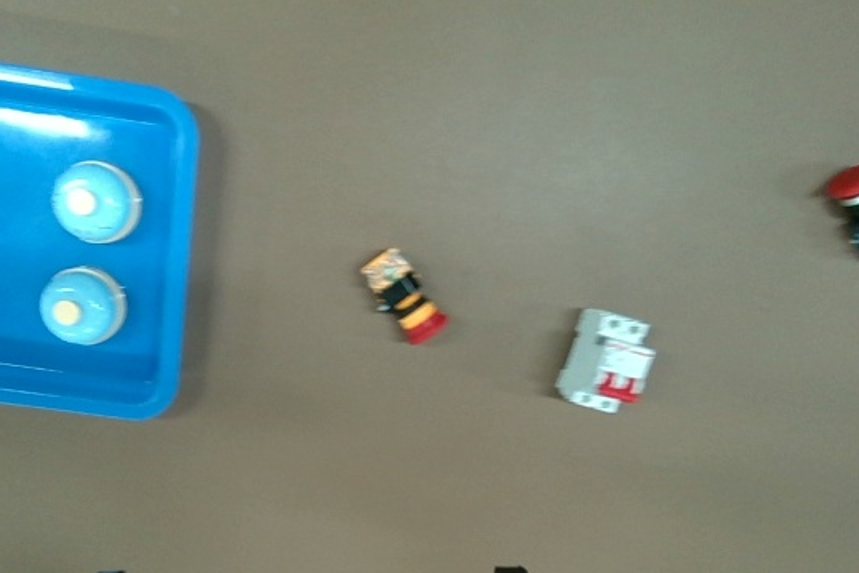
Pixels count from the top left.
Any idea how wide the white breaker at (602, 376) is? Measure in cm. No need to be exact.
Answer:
6
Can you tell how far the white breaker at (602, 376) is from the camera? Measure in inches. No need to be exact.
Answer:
19
